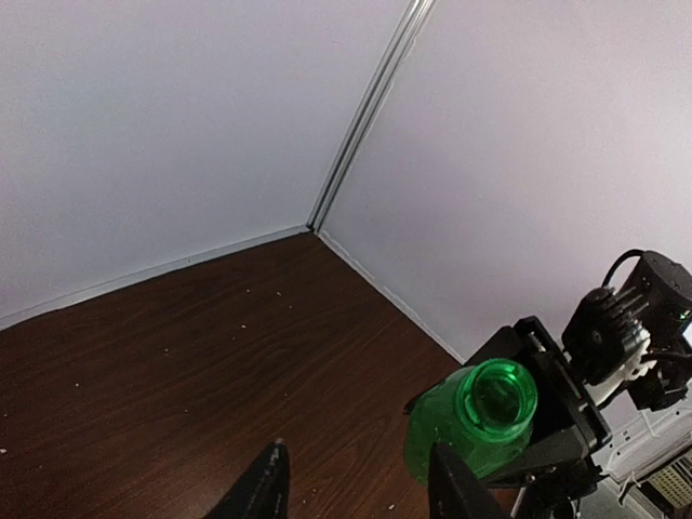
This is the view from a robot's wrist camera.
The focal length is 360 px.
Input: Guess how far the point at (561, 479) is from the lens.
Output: Approximately 46.8 cm.
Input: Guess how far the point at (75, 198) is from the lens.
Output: Approximately 38.1 cm.
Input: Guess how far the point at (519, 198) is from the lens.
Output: Approximately 63.7 cm.
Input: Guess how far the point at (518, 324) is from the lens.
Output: Approximately 22.6 cm.
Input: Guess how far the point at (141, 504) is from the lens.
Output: Approximately 30.1 cm.
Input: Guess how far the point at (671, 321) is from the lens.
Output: Approximately 17.5 cm.
